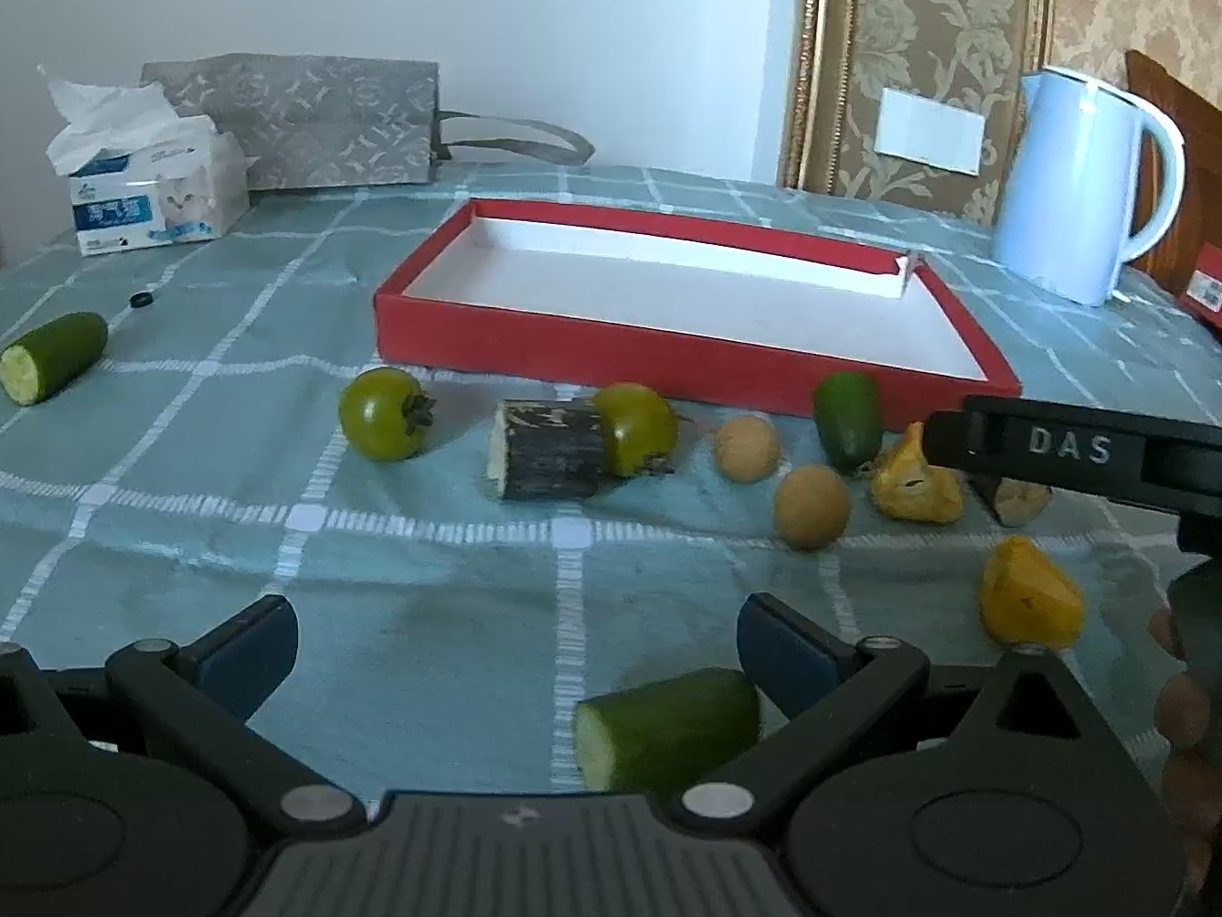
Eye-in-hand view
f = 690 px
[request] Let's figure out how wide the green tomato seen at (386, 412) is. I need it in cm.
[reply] 3.5 centimeters
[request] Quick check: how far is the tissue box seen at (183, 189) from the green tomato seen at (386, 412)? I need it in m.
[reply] 0.341 meters
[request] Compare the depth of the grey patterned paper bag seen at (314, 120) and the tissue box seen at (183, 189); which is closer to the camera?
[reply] the tissue box
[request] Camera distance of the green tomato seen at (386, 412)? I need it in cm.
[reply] 24.2 centimeters
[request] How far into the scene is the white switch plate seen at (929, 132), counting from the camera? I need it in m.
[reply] 0.721 meters
